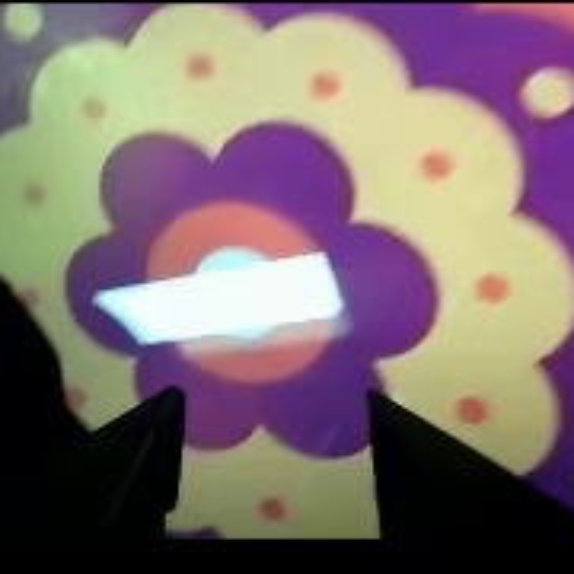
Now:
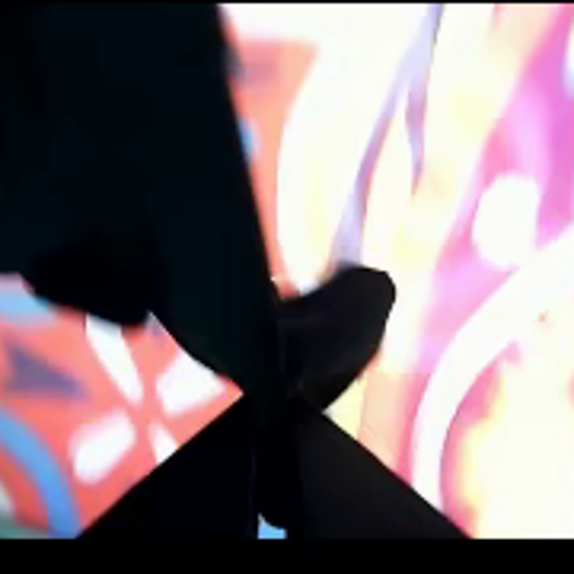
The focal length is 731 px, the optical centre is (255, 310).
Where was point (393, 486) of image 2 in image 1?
on the gripper
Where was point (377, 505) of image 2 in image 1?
on the gripper
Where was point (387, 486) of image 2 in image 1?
on the gripper
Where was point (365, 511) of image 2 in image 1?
on the gripper
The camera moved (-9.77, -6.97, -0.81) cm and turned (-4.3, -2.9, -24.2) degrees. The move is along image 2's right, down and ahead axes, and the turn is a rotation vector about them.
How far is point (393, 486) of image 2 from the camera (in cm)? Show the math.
Same point in image 1: it moves with the camera, so can't triangulate
Estimated depth ≈ 11.6 cm
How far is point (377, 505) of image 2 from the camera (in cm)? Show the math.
Same point in image 1: it moves with the camera, so can't triangulate
Estimated depth ≈ 10.9 cm
